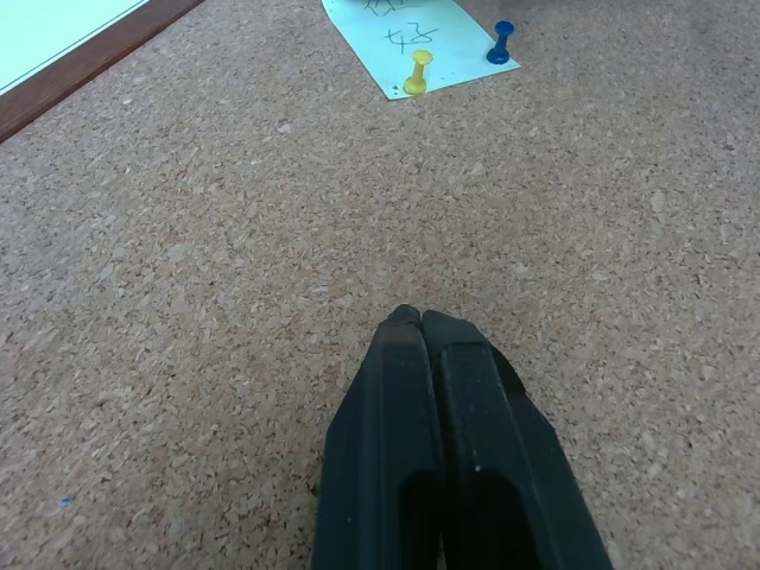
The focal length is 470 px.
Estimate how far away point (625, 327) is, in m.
0.11
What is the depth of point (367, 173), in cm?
13.5
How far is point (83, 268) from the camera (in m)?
0.12
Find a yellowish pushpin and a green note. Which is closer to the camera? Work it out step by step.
Yellowish pushpin: pixel (416, 86), depth ≈ 15.5 cm
Green note: pixel (384, 30), depth ≈ 17.8 cm
Comparison: 15.5 < 17.8
Answer: yellowish pushpin
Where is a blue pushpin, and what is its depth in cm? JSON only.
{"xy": [496, 56], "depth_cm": 16.4}
